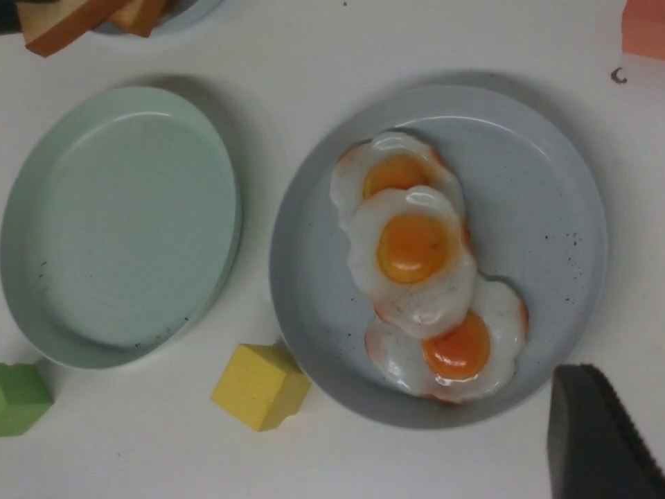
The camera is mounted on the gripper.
**Set the gripper width for the yellow block at 260,384: how wide is it? Use mm.**
48 mm

**Who's closer to the camera, the green block at 3,400 or the grey plate?**
The grey plate

